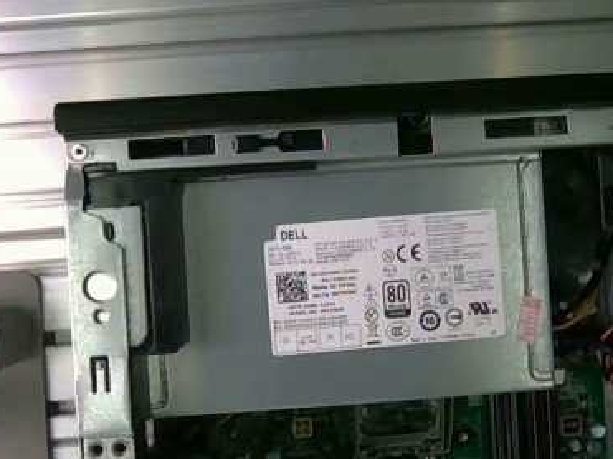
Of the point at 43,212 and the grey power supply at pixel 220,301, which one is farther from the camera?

Of the two, the grey power supply at pixel 220,301 and the point at 43,212, the farther is the point at 43,212.

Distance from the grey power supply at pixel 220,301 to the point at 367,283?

The point at 367,283 and the grey power supply at pixel 220,301 sit about 0.048 m from each other.

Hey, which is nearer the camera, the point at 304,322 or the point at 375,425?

Comparing how far the point at 304,322 and the point at 375,425 are from the camera, the nearer is the point at 304,322.

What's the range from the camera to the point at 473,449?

The picture puts the point at 473,449 at a depth of 0.360 m.

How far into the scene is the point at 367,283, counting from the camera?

In this image, the depth of the point at 367,283 is roughly 0.216 m.

